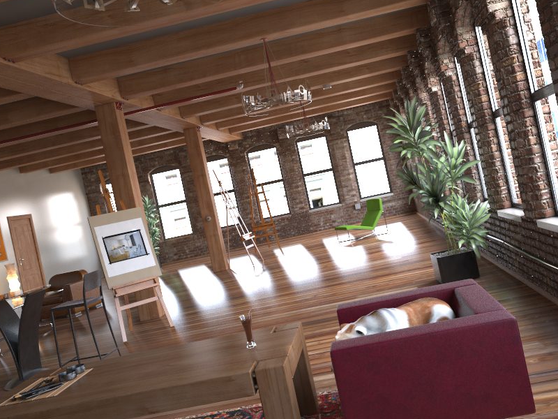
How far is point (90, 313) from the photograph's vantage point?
35.6ft

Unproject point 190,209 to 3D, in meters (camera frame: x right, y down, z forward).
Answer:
(-2.60, 0.00, 18.19)

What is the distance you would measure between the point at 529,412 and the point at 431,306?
0.78 m

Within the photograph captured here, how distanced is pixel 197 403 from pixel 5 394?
1.35 metres

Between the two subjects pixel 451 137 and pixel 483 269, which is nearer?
pixel 483 269

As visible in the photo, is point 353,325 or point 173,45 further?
point 173,45

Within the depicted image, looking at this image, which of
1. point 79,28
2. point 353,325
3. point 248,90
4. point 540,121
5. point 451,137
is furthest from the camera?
point 451,137

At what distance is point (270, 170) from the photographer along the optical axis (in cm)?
1795

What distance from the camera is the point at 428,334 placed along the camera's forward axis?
2.81 m

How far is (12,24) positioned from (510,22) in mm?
4440

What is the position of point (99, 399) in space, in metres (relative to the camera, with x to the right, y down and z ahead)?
(-0.89, 0.94, 3.13)

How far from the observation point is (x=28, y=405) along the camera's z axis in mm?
3316

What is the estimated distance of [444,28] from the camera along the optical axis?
665 centimetres

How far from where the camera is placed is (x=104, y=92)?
320 inches

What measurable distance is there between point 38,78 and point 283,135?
11.2 metres

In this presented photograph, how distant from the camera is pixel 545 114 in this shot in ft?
15.8

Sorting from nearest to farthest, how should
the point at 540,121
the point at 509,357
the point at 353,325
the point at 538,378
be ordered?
1. the point at 509,357
2. the point at 353,325
3. the point at 538,378
4. the point at 540,121

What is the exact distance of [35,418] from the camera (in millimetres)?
3171

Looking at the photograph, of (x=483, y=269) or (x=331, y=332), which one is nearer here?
(x=331, y=332)

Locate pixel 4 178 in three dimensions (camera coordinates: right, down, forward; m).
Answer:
(-6.31, -0.72, 14.46)

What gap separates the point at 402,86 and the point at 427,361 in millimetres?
10320

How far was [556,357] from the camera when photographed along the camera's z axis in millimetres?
3813

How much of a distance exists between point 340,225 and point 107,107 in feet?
32.8
